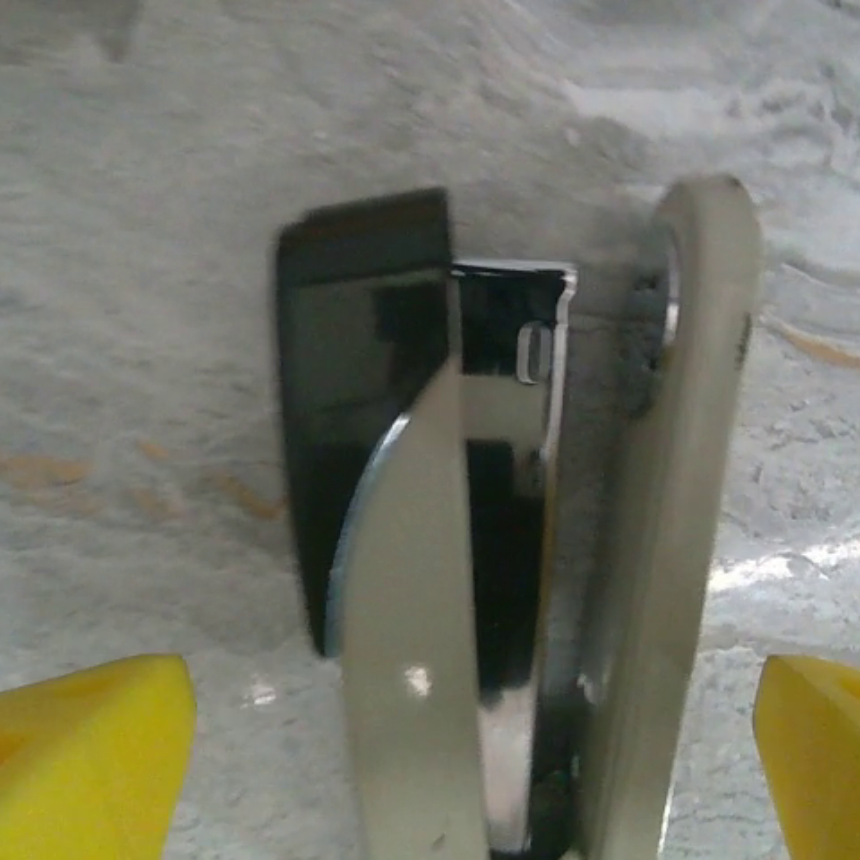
Are the gripper and the stapler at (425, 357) aligned to within 1.8 cm?
[a] Yes
[b] No
b
what depth is the stapler at
[a] 9 cm
[b] 3 cm
[c] 4 cm
[d] 6 cm
a
